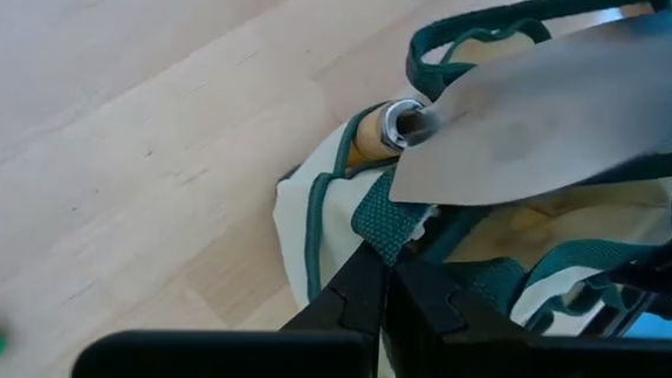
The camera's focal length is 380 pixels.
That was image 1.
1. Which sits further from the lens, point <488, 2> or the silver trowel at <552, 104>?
point <488, 2>
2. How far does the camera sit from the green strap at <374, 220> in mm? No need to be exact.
99 mm
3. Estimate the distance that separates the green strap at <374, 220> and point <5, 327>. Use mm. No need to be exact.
207 mm
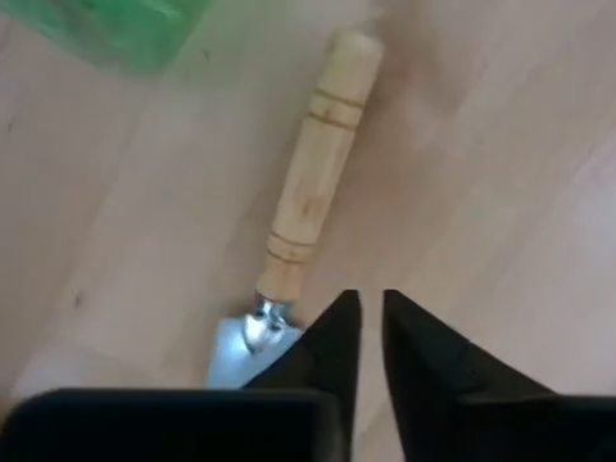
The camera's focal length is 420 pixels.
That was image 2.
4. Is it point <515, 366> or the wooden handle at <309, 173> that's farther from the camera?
point <515, 366>
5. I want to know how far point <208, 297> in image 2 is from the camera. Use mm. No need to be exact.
165 mm
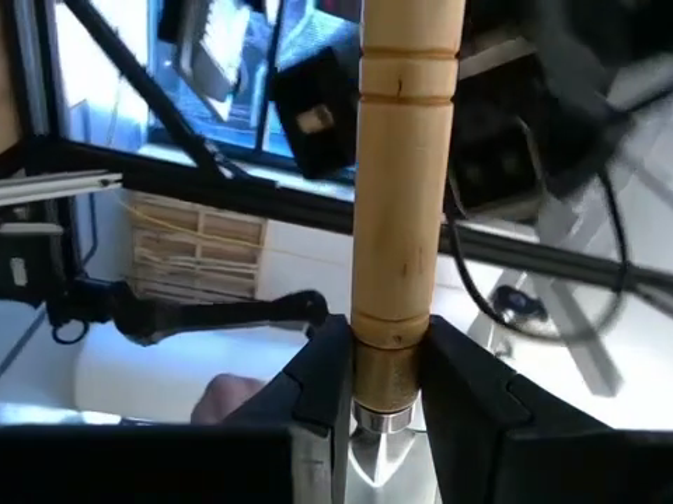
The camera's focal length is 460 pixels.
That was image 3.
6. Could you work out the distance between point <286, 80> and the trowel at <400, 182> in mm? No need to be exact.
177 mm
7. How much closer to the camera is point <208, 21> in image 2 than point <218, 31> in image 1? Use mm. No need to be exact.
87 mm
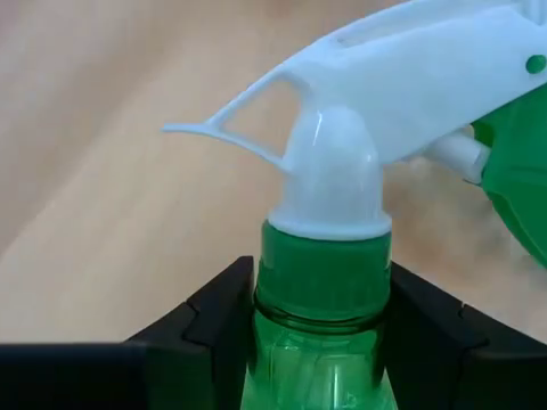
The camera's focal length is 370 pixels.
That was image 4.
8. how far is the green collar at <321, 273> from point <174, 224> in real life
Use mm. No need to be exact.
213 mm
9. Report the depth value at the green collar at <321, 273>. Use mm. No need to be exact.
75 mm
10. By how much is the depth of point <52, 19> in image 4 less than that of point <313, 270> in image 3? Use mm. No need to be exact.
3286 mm
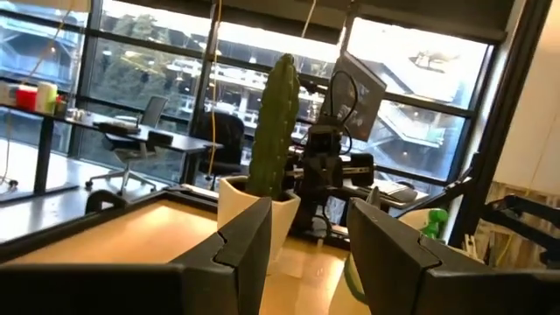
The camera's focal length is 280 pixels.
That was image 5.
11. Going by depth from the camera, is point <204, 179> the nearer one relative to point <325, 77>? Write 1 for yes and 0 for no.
1
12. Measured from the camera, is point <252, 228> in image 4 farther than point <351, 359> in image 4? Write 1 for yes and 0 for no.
1
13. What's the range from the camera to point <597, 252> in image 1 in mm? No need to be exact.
115 mm
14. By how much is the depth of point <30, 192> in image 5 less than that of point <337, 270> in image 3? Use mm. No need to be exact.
1005 mm
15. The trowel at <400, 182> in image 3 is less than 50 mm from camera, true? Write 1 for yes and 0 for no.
0
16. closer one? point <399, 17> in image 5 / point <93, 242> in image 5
point <93, 242> in image 5
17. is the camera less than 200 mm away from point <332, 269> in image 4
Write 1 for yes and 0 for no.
1
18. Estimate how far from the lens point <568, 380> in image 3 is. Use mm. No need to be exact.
2878 mm
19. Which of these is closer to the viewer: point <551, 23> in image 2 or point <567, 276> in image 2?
point <551, 23> in image 2
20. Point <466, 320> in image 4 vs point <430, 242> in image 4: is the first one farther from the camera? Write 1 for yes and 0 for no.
0
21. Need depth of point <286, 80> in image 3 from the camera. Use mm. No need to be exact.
238 mm
